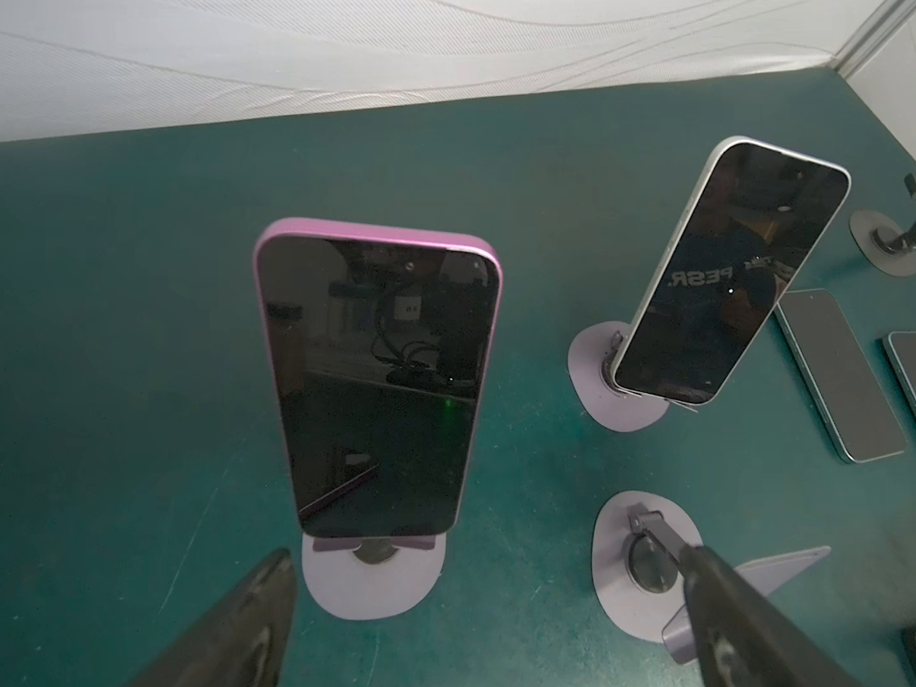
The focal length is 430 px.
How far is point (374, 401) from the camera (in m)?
0.150
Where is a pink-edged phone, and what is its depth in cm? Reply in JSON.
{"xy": [376, 380], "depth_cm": 14.5}
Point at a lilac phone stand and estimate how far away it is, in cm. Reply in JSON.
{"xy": [373, 581], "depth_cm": 24.4}
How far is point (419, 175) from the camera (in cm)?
37.2
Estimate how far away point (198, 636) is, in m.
0.069
